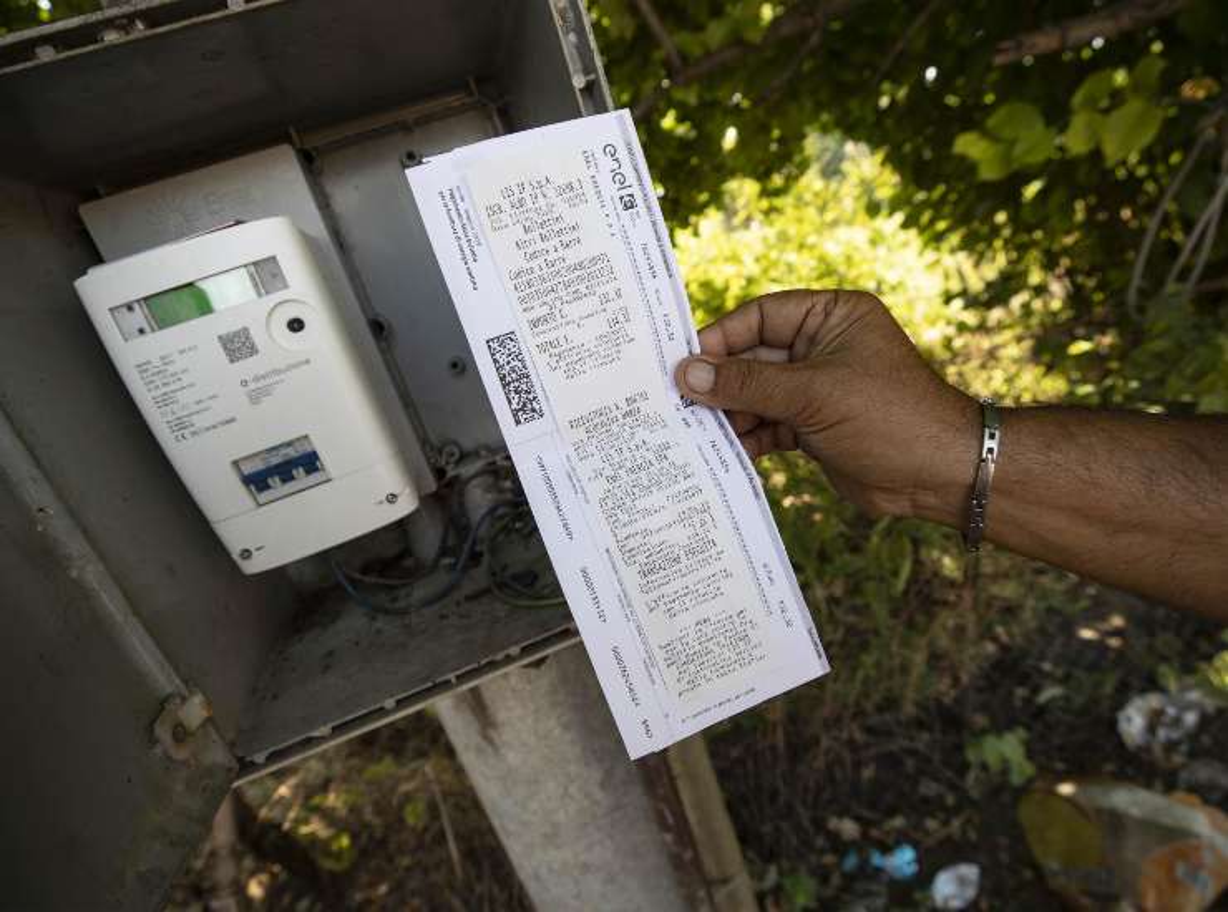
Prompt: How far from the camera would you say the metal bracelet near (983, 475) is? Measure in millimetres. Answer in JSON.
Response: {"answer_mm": 400}

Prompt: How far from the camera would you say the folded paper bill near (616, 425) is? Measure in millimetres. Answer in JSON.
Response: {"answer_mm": 363}

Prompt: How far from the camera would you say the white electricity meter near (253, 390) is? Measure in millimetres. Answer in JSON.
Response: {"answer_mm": 410}

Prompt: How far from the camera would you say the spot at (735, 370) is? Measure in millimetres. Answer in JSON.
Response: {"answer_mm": 362}

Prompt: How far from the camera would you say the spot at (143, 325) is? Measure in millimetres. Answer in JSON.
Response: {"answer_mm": 394}

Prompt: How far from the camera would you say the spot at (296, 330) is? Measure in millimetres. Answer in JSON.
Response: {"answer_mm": 412}

